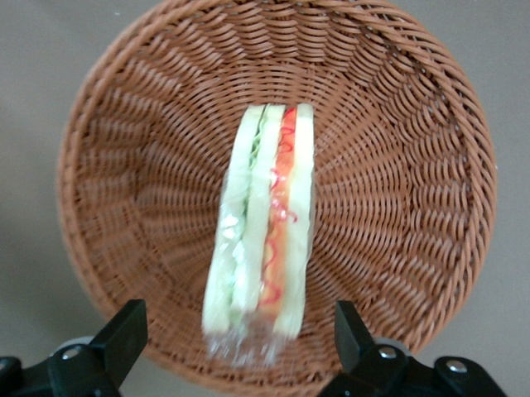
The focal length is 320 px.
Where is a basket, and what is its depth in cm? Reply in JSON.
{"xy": [406, 177], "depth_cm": 25.5}
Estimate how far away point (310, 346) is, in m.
0.271
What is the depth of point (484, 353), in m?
0.293
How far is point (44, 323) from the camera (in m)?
0.308
